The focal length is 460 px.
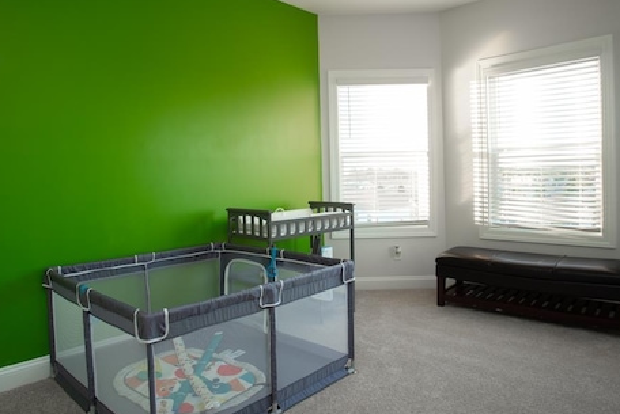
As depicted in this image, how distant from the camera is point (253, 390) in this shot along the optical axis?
206cm

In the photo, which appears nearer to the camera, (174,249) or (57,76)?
(57,76)

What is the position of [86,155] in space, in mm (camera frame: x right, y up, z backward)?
(-1301, 300, -2597)

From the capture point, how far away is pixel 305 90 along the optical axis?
4.06 meters

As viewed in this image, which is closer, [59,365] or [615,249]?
[59,365]

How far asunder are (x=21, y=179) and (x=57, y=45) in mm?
779

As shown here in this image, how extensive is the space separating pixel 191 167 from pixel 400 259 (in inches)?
84.5

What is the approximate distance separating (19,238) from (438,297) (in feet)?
9.62

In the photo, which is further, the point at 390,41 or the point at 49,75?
the point at 390,41

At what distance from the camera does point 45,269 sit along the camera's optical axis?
2.43 m

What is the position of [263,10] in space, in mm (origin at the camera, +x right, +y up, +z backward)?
(-382, 1591, -3649)

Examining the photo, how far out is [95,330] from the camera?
2.02 m

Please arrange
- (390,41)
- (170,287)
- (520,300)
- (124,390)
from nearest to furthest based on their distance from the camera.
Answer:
(124,390) < (170,287) < (520,300) < (390,41)

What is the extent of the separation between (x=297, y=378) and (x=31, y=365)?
143 centimetres

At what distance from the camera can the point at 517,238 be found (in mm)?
3907

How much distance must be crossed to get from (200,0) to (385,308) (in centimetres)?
268

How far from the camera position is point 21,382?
2.37 m

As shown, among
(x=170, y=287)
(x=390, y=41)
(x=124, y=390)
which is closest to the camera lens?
(x=124, y=390)

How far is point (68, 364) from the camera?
2342 mm

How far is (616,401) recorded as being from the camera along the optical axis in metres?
2.27

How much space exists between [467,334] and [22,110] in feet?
9.82

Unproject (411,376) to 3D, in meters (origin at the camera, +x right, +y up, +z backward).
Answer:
(0.53, -0.89, -2.51)

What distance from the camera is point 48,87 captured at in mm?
2431
